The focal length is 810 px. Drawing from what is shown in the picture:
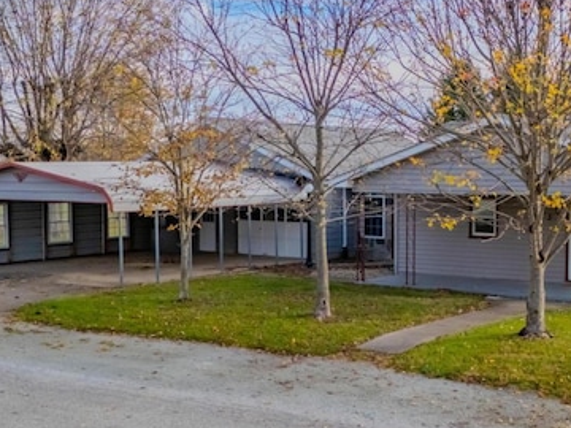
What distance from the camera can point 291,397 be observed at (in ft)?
27.7

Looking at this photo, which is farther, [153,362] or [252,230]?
[252,230]

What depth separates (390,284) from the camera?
17.0m

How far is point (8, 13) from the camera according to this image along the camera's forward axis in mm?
25381

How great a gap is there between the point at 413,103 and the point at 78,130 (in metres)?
18.2

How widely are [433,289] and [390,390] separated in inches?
305

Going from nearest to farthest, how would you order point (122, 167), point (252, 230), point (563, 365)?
point (563, 365) < point (122, 167) < point (252, 230)

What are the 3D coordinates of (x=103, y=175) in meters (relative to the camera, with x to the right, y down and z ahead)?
(-4.17, -0.89, 19.27)

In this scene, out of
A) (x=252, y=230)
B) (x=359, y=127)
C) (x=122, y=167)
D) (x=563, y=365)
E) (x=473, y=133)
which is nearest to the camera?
(x=563, y=365)

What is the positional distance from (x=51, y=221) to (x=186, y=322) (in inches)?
502

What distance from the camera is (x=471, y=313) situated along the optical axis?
13238 mm

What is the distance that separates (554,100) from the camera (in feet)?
30.3

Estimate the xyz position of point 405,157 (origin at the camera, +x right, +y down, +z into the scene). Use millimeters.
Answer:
(2356, -1109, 15815)

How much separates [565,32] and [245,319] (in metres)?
6.43

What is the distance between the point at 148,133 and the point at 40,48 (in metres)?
12.4

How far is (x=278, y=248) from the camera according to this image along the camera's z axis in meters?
23.8

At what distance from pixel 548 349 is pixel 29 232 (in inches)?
679

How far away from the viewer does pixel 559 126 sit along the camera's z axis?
9.69 m

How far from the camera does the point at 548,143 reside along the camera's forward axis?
9780 mm

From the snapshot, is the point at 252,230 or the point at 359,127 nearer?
the point at 359,127

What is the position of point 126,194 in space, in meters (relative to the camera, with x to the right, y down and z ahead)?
(-3.39, -0.42, 17.79)

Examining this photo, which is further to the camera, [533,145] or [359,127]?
[359,127]

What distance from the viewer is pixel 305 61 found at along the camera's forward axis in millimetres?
12059
